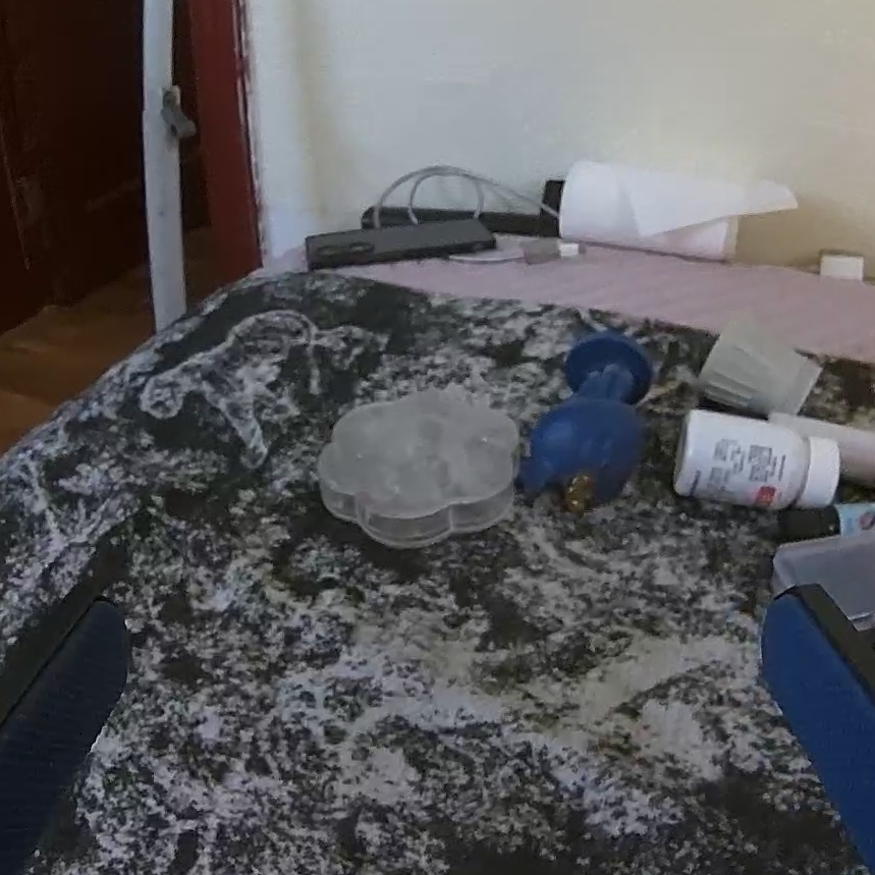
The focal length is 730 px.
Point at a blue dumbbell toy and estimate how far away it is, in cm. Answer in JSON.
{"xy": [588, 443], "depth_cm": 33.5}
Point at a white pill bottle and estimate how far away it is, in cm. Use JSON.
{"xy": [741, 461], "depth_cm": 32.2}
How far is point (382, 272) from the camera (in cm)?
58.9
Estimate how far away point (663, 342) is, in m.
0.464
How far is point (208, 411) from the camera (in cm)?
41.7
